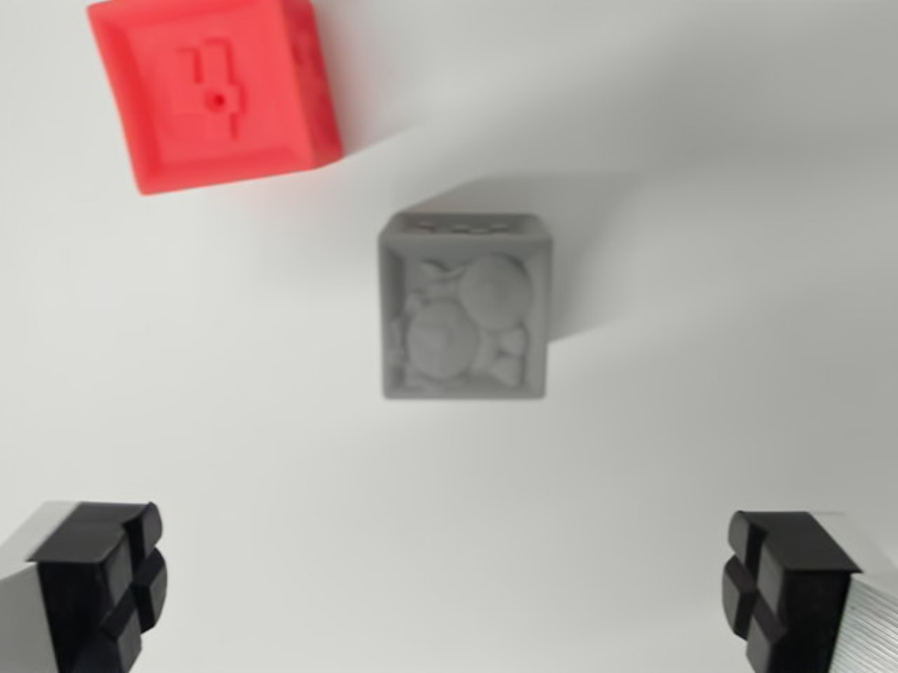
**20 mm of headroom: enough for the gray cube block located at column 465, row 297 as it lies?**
no

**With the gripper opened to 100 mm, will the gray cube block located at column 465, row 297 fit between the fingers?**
yes

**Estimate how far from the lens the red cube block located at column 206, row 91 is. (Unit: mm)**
about 209 mm

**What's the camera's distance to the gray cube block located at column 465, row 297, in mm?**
about 225 mm

